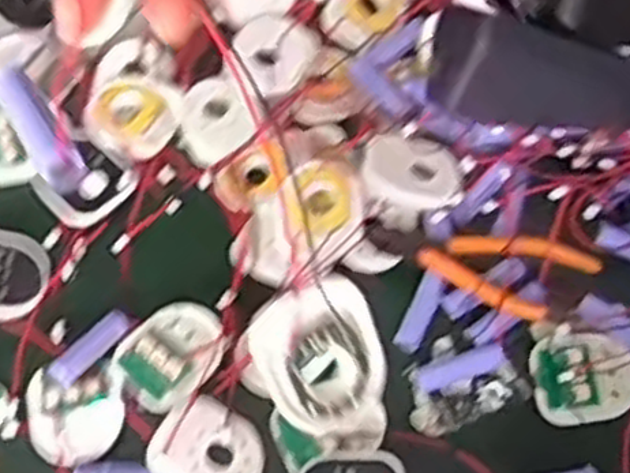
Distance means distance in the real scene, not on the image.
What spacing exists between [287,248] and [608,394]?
0.20 metres

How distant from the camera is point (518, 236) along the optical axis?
0.55m

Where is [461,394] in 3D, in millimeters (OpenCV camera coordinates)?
(81, 88, 518)

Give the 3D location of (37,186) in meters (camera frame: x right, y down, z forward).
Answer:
(-0.164, -0.029, 0.570)

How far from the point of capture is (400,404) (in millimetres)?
513

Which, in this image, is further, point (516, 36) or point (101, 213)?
point (101, 213)

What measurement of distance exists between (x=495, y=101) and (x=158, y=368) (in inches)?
11.61

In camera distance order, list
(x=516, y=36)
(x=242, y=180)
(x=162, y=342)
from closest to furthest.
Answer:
(x=516, y=36) < (x=162, y=342) < (x=242, y=180)

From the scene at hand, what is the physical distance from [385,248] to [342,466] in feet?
0.43

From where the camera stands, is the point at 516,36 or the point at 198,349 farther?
the point at 198,349

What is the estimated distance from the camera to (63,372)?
0.51m

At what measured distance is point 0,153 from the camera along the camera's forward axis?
1.905ft

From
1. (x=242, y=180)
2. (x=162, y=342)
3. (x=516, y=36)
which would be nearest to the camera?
(x=516, y=36)

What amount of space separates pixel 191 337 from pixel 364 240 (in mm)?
113

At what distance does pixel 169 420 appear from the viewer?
1.631ft

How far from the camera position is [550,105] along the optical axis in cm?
27.8

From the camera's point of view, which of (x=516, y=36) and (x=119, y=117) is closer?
(x=516, y=36)

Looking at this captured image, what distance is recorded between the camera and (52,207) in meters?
0.57

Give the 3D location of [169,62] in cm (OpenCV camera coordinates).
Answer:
(-9.0, -10.6, 60.6)

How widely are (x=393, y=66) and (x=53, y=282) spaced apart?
251 mm

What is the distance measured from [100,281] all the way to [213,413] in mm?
111

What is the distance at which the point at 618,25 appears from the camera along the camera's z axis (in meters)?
0.27

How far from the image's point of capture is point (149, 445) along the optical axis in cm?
48.7
